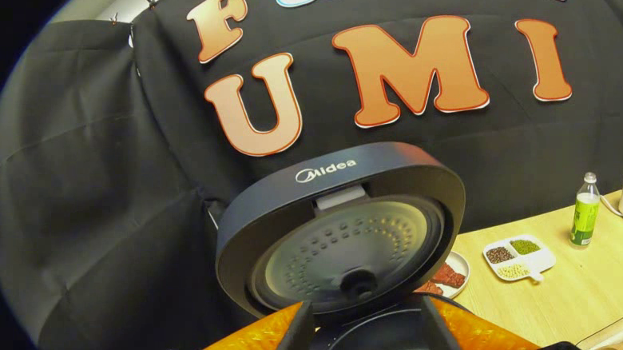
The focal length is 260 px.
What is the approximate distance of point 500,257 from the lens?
460 mm

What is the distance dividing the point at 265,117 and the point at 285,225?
25.59 inches

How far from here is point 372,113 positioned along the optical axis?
63.4 cm

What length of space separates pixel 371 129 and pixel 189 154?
25.97 inches

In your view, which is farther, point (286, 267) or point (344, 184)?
point (286, 267)

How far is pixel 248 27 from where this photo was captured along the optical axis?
66.4cm

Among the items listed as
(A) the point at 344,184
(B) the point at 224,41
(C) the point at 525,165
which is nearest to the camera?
(A) the point at 344,184

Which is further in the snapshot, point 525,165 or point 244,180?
point 244,180

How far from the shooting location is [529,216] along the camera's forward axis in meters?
0.541

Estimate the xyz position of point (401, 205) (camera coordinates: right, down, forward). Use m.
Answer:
(0.072, 0.028, 0.196)

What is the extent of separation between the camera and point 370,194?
0.515 ft

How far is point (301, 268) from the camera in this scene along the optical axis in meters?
0.226

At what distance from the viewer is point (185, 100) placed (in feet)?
2.712

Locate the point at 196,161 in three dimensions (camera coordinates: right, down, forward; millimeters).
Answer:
(-434, -63, 895)

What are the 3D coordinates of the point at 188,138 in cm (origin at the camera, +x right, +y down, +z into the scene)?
(-45.9, -15.8, 86.6)

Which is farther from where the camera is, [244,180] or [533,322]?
[244,180]

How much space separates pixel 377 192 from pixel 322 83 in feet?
1.901

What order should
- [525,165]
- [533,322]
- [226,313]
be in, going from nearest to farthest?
[533,322]
[525,165]
[226,313]

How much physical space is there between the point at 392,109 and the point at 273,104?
34.1cm

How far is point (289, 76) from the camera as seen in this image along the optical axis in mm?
679

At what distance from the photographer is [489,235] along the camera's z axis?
575 millimetres

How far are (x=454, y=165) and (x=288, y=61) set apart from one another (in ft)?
1.833

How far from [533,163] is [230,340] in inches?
29.69
